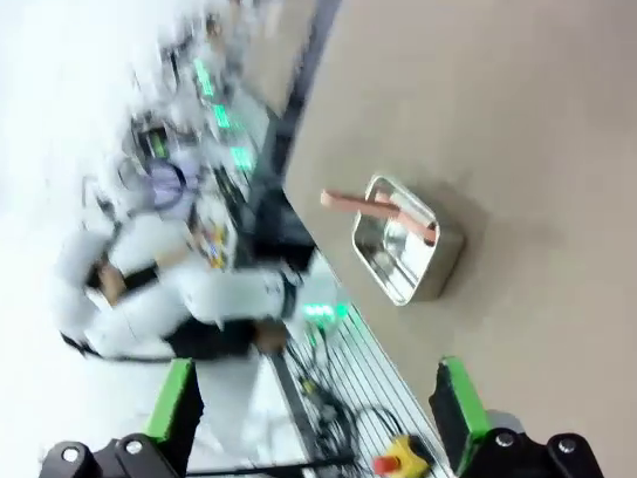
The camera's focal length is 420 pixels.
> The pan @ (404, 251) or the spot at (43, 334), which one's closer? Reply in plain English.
The closer one is the pan @ (404, 251).
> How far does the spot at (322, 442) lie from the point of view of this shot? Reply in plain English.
Estimated at 41.6 inches.
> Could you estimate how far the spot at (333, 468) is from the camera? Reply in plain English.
Its depth is about 38.8 inches.
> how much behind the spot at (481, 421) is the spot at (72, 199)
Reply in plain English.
It's 139.8 inches deeper.
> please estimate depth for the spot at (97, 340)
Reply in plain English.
35.2 inches from the camera.
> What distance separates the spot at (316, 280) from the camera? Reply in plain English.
43.6 inches.
